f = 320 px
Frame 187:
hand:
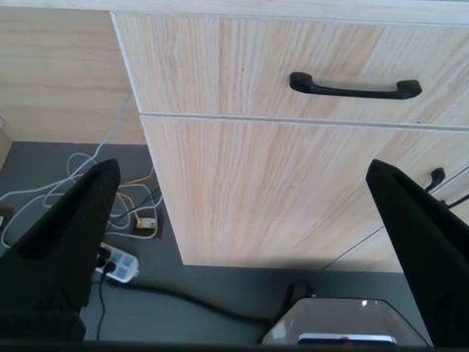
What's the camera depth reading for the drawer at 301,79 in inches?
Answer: 12.0 inches
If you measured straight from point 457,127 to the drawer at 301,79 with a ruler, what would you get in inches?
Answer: 8.3 inches
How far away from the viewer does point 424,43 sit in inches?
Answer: 11.0 inches
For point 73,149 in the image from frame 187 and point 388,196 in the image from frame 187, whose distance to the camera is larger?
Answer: point 73,149 in the image from frame 187
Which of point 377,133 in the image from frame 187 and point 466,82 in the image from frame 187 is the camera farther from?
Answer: point 377,133 in the image from frame 187
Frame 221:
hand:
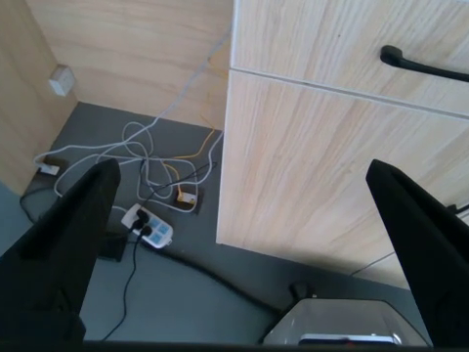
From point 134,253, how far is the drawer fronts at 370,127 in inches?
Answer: 31.0 inches
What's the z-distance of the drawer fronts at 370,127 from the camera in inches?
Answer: 17.2 inches
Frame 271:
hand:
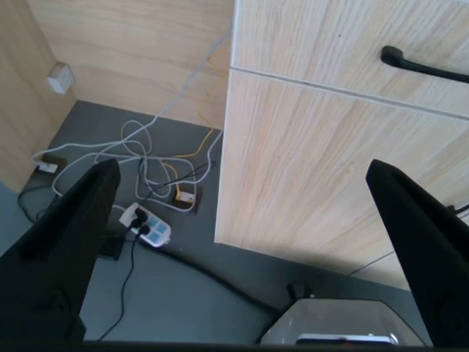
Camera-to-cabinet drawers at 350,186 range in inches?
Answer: 22.3 inches
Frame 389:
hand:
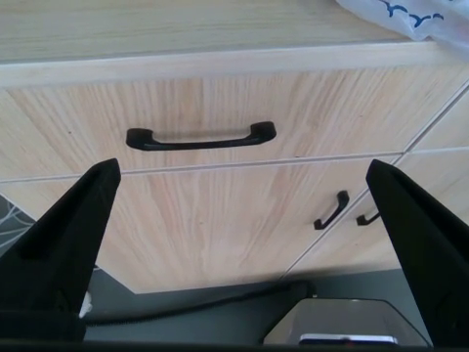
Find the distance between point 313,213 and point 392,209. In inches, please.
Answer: 15.4 inches
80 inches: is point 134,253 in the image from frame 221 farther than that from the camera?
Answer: no
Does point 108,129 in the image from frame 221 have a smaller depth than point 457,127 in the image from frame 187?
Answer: no
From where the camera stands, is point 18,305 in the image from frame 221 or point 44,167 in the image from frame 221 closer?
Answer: point 18,305 in the image from frame 221
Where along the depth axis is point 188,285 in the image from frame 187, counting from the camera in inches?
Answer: 37.5 inches
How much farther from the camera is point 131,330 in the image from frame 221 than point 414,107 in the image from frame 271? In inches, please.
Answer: 19.3 inches
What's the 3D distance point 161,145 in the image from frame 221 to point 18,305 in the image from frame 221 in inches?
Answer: 44.3 inches
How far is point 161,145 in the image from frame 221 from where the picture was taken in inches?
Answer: 45.7 inches
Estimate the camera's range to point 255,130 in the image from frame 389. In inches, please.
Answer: 10.9 inches
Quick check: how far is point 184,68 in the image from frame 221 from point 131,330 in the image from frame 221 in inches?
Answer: 30.6 inches
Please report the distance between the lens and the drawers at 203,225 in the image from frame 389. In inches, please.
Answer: 18.9 inches
